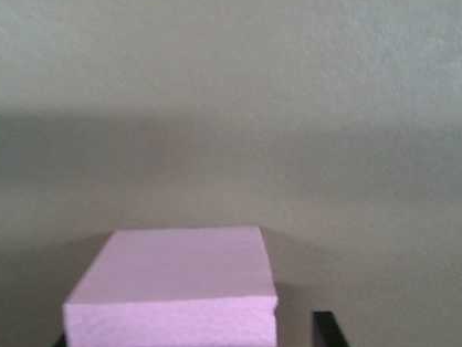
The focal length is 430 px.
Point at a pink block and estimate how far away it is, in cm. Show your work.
Position in the image: (171, 326)
Endpoints: (67, 334), (274, 328)
Span in pixels = √((274 − 67)² + (334 − 328)²) = 207 px
Real span ≈ 5.6 cm
Depth = focal length × real span / span in pixels = 430 × 5.6 / 207 = 11.6 cm
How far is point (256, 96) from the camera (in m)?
0.17
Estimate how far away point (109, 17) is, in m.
0.16
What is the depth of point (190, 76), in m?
0.16
